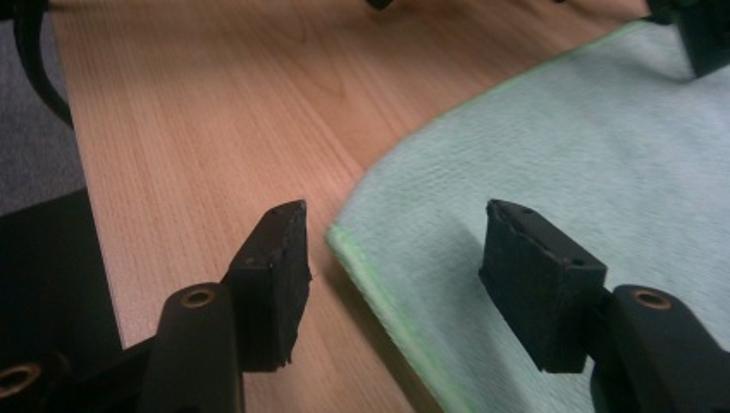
From the camera, how far is the cloth near (x=560, y=147)?
A. 5.6 inches B. 2.4 inches C. 3.6 inches D. 1.5 inches
A

Depth comparison between the point at (x=248, y=386) and the point at (x=567, y=150): which is farther?
A. the point at (x=567, y=150) B. the point at (x=248, y=386)
A

Compare the point at (x=376, y=28) with the point at (x=577, y=284): which one is closer to the camera?
A. the point at (x=577, y=284) B. the point at (x=376, y=28)
A

